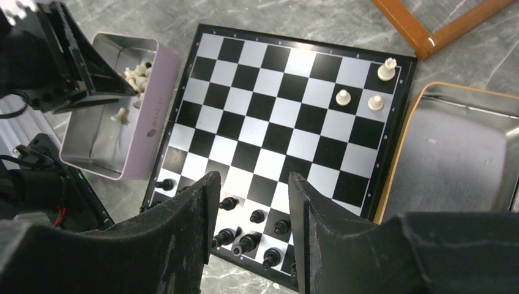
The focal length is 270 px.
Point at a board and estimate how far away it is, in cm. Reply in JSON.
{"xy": [260, 125], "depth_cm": 32.4}
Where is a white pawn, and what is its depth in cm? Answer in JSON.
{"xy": [386, 71], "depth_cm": 28.2}
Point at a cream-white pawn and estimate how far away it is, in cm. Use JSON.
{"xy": [375, 102], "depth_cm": 28.4}
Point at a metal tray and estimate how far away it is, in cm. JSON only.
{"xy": [109, 148], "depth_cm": 40.0}
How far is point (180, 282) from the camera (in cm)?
7.9
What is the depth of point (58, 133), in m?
0.436
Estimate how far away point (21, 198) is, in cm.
33.9
